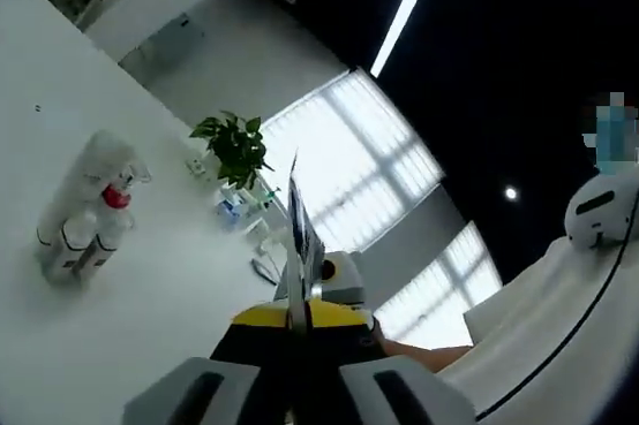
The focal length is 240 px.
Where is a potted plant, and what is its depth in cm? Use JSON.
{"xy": [233, 138], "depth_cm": 95.4}
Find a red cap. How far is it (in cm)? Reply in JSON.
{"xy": [118, 200], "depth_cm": 20.9}
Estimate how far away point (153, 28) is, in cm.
191.7
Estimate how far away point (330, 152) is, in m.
2.54
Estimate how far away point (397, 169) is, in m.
2.54
